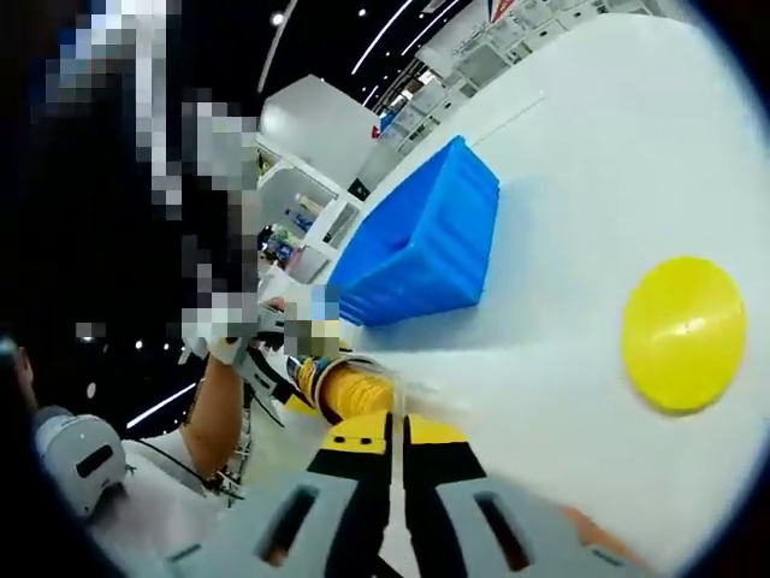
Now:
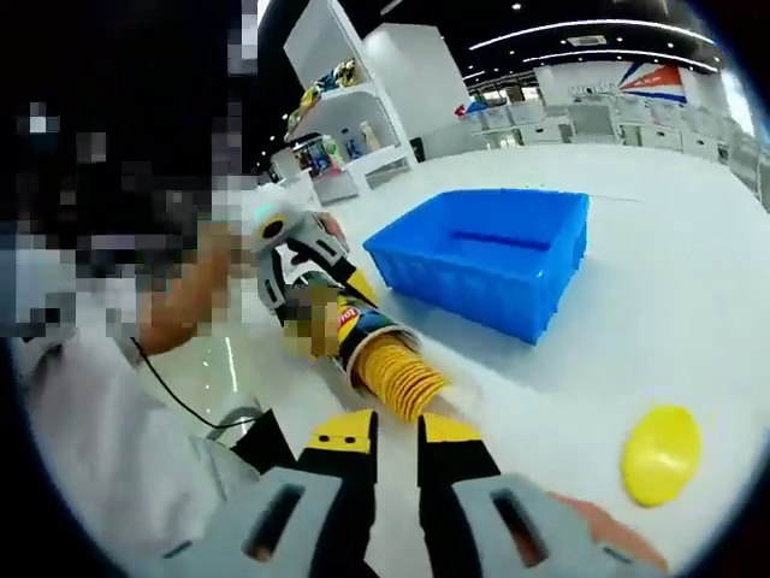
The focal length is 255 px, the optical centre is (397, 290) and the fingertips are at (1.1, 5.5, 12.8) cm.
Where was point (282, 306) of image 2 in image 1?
[276, 389]
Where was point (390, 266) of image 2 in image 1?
[353, 306]
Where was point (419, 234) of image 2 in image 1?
[363, 266]
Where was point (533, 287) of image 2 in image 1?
[426, 254]
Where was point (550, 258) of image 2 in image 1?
[426, 219]
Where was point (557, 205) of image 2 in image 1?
[436, 165]
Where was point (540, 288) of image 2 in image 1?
[437, 251]
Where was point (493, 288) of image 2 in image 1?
[403, 277]
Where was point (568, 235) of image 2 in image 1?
[445, 186]
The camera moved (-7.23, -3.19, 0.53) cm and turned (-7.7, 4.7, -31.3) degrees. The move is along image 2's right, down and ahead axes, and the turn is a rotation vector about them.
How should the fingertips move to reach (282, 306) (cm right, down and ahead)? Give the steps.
Same point in image 1: (276, 389)
Lens distortion: too large to triangulate
Depth ≈ 24.7 cm
Right of the camera ≈ -12.1 cm
Down from the camera ≈ 1.7 cm
Offset = (right, down, depth) - fingertips = (-12.1, 1.7, 24.7) - (1.1, 5.5, 12.8) = (-13.2, -3.8, 11.9) cm
Between the fingers? no
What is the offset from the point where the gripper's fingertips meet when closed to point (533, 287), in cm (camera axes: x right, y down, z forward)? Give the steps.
Same point in image 1: (426, 254)
Lens distortion: too large to triangulate
Depth ≈ 14.8 cm
Right of the camera ≈ 8.8 cm
Down from the camera ≈ -0.2 cm
Offset = (right, down, depth) - fingertips = (8.8, -0.2, 14.8) - (1.1, 5.5, 12.8) = (7.7, -5.7, 2.0) cm
Between the fingers? no
